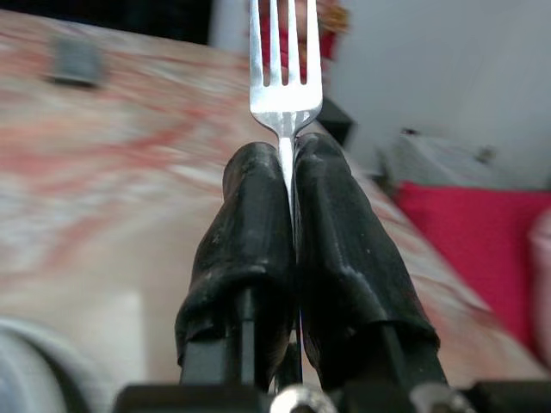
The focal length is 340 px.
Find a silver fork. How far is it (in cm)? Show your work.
Position in the image: (284, 107)
Endpoints: (250, 111), (318, 111)
Size in the image = 318 − 250 = 68 px
Actual size ≈ 2.2 cm
Distance from the camera = focal length × actual size ÷ size in the image = 340 × 2.2 ÷ 68 = 11.0 cm
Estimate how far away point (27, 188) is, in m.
0.269
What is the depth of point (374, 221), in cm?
6.8
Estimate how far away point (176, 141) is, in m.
0.383
